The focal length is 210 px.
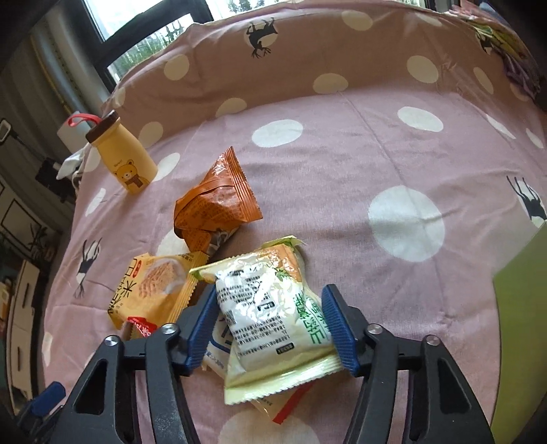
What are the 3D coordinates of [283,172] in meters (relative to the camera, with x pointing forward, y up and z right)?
(0.208, 0.062, 0.012)

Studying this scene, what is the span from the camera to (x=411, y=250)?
12.8 cm

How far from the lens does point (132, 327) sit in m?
0.152

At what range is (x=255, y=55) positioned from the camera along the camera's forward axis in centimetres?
30.7

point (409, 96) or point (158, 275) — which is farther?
point (409, 96)

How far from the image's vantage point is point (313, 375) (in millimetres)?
82

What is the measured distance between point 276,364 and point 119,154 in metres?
0.330

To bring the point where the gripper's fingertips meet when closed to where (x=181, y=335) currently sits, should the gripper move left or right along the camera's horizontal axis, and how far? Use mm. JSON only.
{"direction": "left", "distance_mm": 37}

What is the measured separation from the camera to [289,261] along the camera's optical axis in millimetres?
128

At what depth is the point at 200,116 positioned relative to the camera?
382mm

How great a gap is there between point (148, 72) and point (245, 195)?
502mm

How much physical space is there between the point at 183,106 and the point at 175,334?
47.3 centimetres

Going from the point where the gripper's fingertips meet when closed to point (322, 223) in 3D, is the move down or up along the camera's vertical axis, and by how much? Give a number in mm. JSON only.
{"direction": "up", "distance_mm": 44}

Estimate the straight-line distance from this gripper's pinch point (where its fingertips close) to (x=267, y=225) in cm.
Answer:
6.6

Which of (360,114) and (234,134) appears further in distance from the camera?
(234,134)

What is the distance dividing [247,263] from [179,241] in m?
0.105

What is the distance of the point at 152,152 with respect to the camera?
36.3 cm

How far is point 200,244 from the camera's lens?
160 millimetres

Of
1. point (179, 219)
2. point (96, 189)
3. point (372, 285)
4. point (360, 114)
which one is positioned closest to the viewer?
point (372, 285)

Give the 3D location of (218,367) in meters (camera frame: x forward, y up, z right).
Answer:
(0.106, -0.081, -0.032)

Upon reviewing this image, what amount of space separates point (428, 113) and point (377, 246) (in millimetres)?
249

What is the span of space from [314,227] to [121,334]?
20.9 cm

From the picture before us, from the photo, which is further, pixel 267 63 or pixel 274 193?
pixel 267 63

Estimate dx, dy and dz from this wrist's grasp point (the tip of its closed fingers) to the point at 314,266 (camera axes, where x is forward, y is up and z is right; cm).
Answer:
(1.7, 1.3, 2.9)

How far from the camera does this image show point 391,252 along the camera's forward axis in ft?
0.436

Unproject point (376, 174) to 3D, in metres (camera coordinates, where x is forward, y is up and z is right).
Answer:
(0.175, 0.055, 0.098)

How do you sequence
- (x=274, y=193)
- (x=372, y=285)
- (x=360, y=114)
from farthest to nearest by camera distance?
(x=360, y=114)
(x=274, y=193)
(x=372, y=285)
